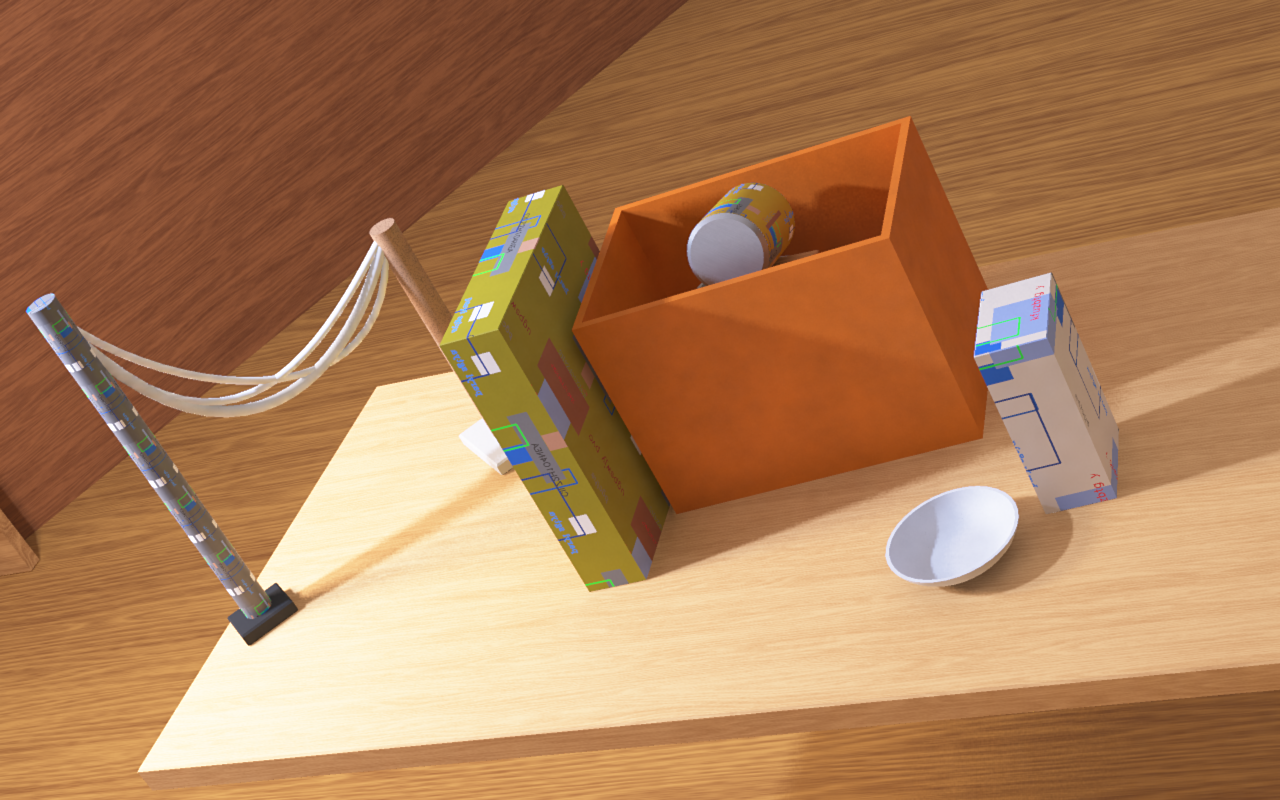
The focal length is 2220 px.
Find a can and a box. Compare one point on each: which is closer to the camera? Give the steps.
Can: at (741, 234), depth ≈ 193.0 cm
Box: at (1047, 393), depth ≈ 174.6 cm
Compare the depths: 174.6 < 193.0
Closer to the camera: box
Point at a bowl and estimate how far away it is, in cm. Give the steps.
Location: (953, 536)
Edge pixels: (891, 568), (1015, 506)
Span in the image = √((1015 - 891)² + (568 - 506)²) = 139 px
Real span ≈ 11.3 cm
Distance from the camera = focal length × real span / span in the image = 2220 × 11.3 / 139 = 180.5 cm
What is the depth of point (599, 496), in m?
1.953
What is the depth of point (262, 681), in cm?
215.2
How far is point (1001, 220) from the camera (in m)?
3.547
